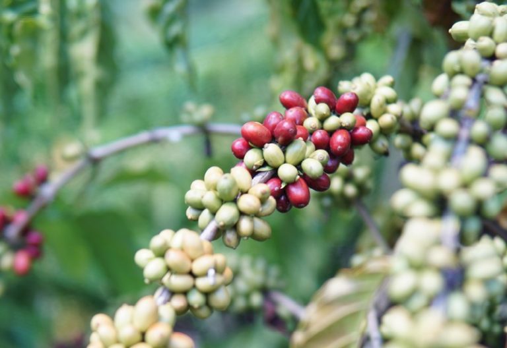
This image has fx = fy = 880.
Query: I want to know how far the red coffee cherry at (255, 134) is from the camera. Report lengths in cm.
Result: 38.8 centimetres.
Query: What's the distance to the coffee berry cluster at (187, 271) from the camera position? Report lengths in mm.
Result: 358 millimetres.
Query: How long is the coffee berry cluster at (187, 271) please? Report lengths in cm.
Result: 4.1 centimetres.
